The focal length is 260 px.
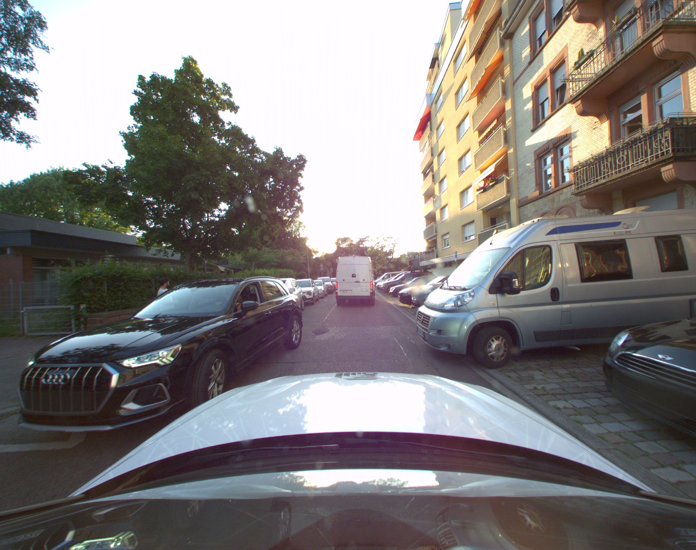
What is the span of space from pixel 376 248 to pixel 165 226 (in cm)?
5180

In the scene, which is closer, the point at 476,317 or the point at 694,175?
the point at 476,317

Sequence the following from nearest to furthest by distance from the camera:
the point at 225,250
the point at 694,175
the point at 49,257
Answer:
1. the point at 694,175
2. the point at 49,257
3. the point at 225,250

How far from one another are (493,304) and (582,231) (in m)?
1.93

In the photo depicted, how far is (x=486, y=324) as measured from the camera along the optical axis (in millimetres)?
4641

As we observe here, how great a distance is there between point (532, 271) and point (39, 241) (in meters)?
18.6

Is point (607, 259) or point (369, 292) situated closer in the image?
point (607, 259)

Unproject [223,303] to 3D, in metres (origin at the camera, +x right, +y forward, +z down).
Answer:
(-2.09, 4.21, 0.48)

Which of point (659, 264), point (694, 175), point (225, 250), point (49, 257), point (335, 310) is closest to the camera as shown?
point (659, 264)

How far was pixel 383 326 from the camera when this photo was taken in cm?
799

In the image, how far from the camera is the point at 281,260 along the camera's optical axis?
34959mm

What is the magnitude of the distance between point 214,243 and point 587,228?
1645 centimetres

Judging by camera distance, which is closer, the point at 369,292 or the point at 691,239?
the point at 691,239

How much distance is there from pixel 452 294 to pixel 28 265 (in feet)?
59.0

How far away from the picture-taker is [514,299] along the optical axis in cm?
430

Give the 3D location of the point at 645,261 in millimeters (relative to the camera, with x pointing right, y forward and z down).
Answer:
(4821, 4294, -191)

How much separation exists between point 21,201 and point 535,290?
69.9m

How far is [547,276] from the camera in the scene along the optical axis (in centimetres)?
428

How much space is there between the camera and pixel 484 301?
14.3 ft

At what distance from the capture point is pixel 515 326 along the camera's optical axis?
4.26m

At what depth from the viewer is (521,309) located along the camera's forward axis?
14.1ft

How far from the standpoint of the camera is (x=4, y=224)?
15.3 m

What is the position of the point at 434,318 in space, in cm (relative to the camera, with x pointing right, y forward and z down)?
(145, 463, 79)
